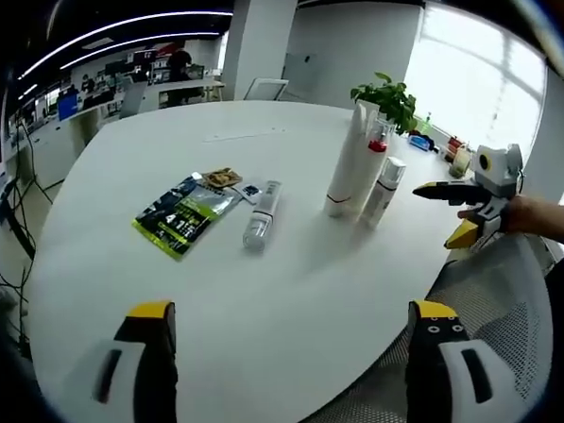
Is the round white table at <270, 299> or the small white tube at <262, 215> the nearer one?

round white table

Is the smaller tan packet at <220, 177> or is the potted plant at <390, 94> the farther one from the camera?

potted plant

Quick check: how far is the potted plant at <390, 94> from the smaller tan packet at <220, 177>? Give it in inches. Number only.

36

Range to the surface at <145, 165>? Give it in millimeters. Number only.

371

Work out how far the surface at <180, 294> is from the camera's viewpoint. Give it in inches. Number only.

7

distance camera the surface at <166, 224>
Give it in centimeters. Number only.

25

